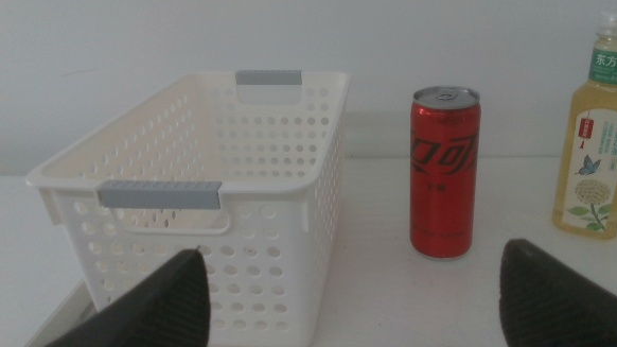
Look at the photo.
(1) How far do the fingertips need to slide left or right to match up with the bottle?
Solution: 220 mm to the right
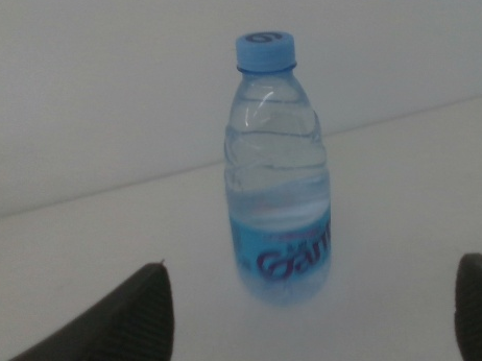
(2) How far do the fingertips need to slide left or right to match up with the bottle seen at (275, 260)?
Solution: 17 mm to the left
